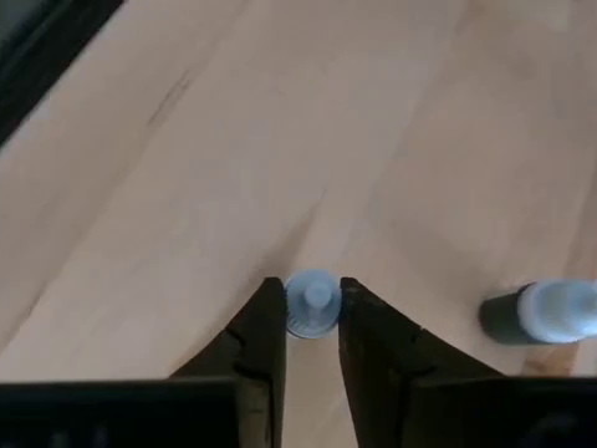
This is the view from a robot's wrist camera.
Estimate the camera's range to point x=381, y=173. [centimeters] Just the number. 16.0
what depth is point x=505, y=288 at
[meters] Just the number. 0.149
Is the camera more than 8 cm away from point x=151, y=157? yes
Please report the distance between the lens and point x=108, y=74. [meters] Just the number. 0.167
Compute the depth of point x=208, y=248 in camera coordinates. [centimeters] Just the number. 14.7
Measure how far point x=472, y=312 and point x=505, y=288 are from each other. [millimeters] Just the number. 16
